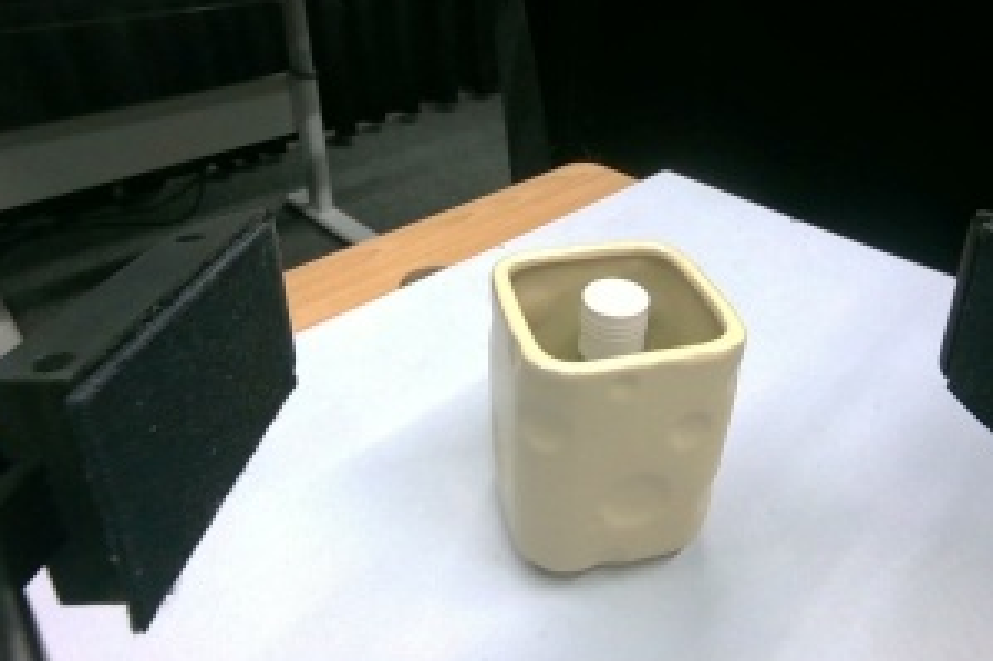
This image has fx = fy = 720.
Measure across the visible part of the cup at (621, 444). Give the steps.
Real span ≈ 12.8 cm
Endpoints: (613, 243), (626, 562)
Span in pixels = √((626 − 613)² + (562 − 243)²) = 319 px
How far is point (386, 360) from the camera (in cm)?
40.5
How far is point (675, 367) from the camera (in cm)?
23.8
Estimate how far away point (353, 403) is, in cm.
37.4
